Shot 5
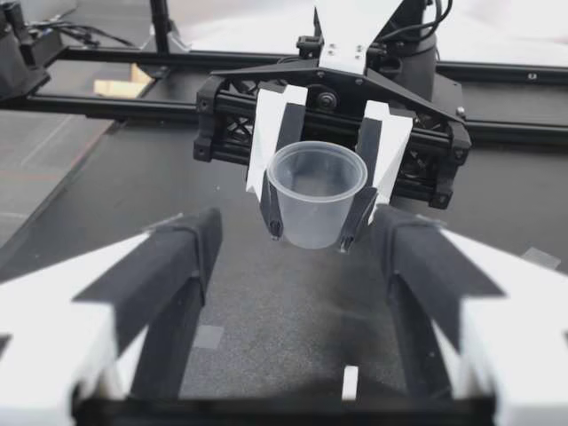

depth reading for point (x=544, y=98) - 30 inches.
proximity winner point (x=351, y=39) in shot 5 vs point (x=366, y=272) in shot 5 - Point (x=351, y=39) in shot 5.
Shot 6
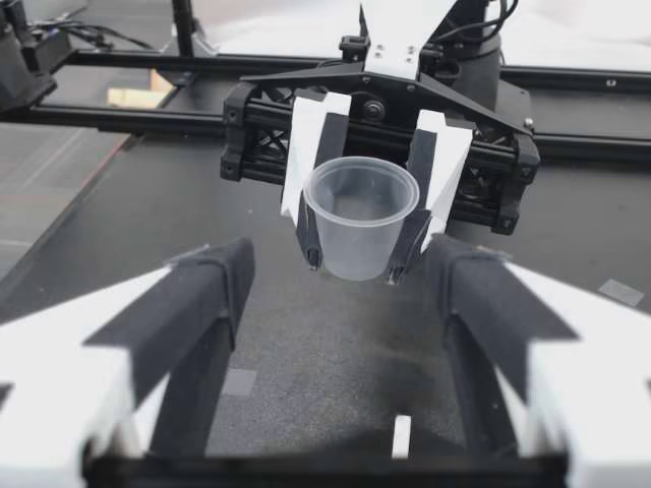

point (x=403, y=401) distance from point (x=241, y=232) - 9 inches.
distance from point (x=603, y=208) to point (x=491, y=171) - 13 inches.
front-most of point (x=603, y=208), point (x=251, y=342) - Point (x=251, y=342).
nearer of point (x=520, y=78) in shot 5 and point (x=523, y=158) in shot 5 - Point (x=523, y=158) in shot 5.
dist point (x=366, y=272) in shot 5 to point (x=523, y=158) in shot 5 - 11 inches.
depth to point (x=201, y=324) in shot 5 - 17 inches.
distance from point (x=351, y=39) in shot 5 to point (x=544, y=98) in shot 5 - 21 inches.
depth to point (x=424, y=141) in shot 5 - 12 inches.
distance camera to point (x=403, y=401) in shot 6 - 16 inches.
